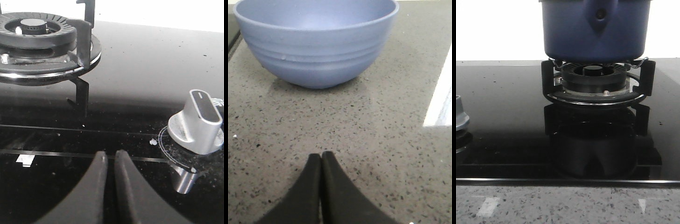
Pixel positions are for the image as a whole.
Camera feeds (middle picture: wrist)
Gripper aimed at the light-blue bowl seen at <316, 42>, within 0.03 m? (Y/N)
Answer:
N.
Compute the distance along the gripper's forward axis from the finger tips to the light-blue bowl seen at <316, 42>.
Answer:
7.5 cm.
